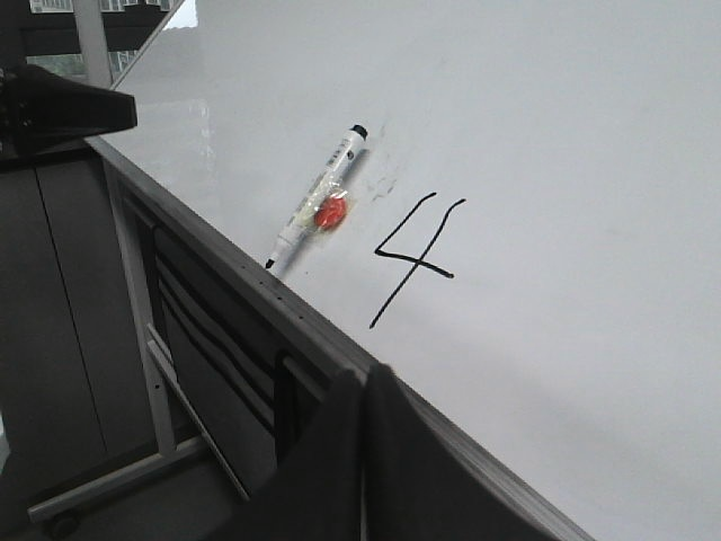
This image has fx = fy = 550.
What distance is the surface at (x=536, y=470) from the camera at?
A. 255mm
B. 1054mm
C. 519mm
A.
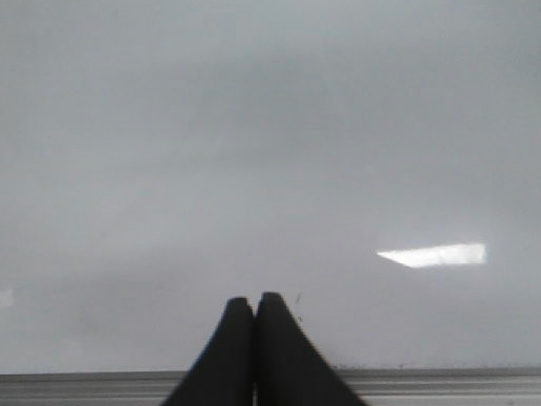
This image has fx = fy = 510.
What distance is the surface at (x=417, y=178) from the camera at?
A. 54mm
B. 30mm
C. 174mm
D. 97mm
C.
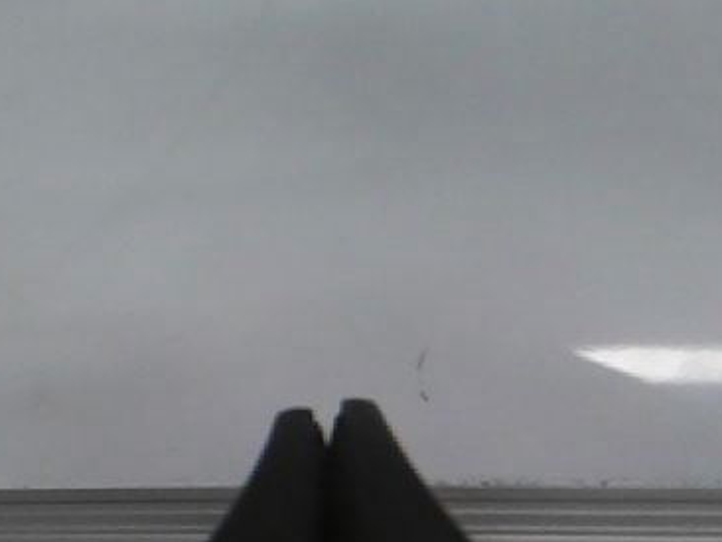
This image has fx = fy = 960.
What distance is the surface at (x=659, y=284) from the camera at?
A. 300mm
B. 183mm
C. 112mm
B.
